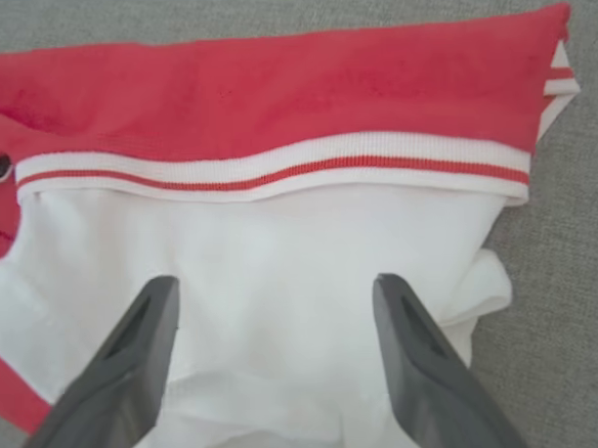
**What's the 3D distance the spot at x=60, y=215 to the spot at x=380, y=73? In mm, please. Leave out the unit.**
108

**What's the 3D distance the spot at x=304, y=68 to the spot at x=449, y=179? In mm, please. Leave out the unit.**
63

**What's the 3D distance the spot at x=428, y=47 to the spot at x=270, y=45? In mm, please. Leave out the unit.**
58

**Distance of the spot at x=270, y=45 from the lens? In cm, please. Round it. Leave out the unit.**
18

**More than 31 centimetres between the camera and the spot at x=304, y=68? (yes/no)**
No.

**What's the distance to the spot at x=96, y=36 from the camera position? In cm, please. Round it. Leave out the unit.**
23

